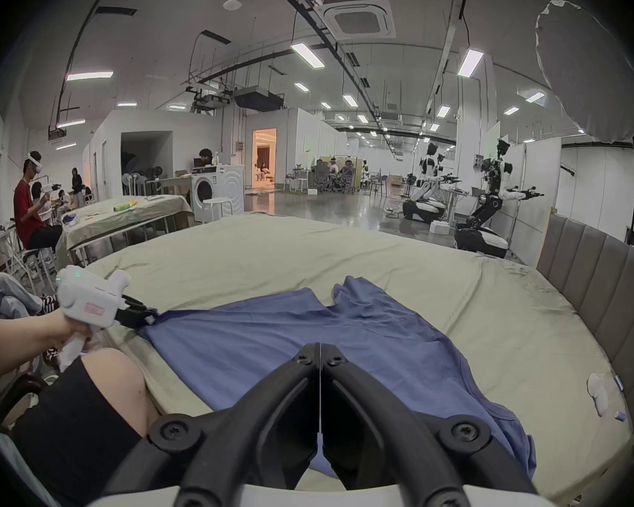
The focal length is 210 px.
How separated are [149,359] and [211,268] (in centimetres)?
37.3

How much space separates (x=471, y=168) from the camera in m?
4.41

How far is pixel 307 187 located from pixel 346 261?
20.820 ft

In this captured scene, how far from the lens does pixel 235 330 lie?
14.72 inches

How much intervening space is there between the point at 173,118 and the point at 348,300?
8083 mm

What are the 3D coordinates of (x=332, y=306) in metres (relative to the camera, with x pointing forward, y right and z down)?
(0.463, 0.034, 0.119)

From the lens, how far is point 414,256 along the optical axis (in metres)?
0.81

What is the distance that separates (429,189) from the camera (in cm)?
362.7

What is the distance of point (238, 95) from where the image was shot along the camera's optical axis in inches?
204.90

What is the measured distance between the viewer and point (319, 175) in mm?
6944

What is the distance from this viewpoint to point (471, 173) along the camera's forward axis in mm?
4451

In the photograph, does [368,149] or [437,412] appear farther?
[368,149]

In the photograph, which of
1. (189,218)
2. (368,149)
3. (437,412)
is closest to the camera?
(437,412)

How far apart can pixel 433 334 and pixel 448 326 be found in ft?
0.26

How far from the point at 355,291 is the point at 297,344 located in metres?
0.23

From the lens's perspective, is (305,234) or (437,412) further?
(305,234)

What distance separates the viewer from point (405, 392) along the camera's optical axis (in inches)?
10.06

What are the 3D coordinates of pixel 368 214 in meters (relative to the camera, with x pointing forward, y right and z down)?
(4.160, 1.039, -0.805)

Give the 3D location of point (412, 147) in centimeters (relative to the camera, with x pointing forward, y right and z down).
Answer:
(657.9, 346.7, -391.5)

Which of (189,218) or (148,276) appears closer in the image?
(148,276)

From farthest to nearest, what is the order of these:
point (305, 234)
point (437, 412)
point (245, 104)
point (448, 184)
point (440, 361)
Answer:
point (245, 104)
point (448, 184)
point (305, 234)
point (440, 361)
point (437, 412)

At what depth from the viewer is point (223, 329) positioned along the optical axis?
1.221 ft

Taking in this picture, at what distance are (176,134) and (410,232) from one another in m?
7.50
